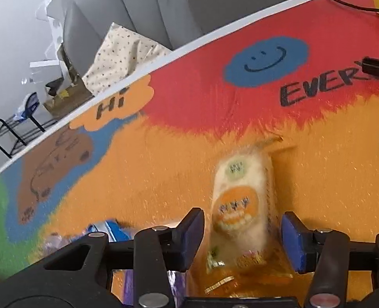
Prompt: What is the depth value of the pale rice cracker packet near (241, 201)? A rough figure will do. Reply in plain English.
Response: Maybe 140 millimetres.

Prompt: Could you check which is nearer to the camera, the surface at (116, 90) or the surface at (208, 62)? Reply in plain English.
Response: The surface at (208, 62), I think.

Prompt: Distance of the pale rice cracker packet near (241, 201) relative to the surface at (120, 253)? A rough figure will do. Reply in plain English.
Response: About 68 millimetres.

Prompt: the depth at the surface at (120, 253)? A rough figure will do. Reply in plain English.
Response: Somewhere near 94 millimetres.

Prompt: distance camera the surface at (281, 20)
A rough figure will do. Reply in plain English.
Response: About 339 millimetres from the camera.

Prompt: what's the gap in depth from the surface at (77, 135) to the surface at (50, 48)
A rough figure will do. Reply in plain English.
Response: The surface at (50, 48) is 1235 millimetres farther back.

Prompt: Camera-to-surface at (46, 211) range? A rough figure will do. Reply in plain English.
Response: 316 millimetres from the camera.

